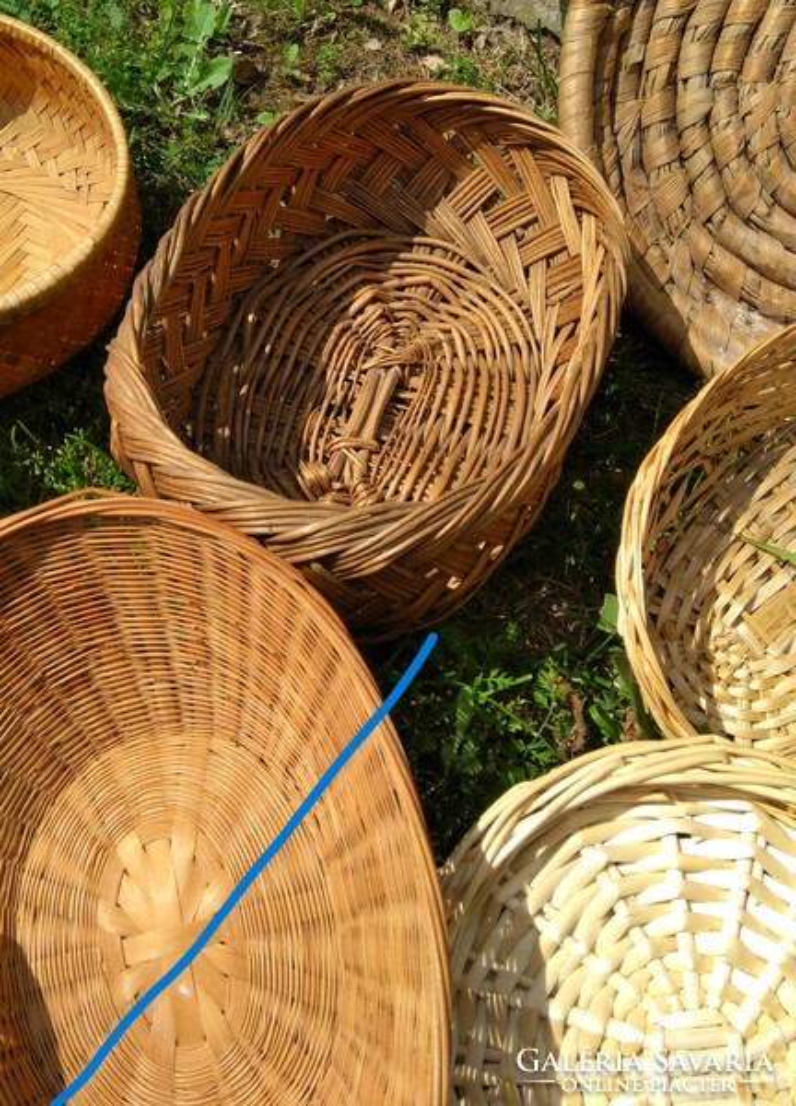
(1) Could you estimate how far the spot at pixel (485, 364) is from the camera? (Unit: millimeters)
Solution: Approximately 1100 mm.
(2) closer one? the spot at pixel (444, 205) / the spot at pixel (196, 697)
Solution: The spot at pixel (196, 697), it seems.
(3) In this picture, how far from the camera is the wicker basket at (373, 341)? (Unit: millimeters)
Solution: That's 1122 mm.
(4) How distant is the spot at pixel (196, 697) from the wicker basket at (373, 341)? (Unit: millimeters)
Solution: Approximately 269 mm.
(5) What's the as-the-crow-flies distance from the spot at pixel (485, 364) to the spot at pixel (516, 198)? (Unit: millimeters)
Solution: I'd say 107 mm.
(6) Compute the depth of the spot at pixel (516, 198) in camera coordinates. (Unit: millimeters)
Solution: Roughly 1115 mm from the viewpoint.
